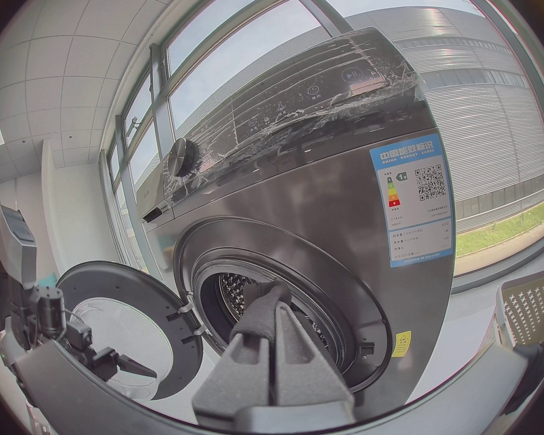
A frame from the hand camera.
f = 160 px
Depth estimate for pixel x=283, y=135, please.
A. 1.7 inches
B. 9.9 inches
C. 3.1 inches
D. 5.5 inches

D

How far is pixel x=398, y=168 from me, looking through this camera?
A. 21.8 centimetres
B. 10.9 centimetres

B

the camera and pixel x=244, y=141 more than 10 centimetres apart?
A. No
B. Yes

B

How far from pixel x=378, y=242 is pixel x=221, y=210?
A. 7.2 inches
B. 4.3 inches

A

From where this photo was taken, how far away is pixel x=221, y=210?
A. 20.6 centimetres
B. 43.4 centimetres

A

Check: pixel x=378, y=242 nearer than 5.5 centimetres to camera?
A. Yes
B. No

B

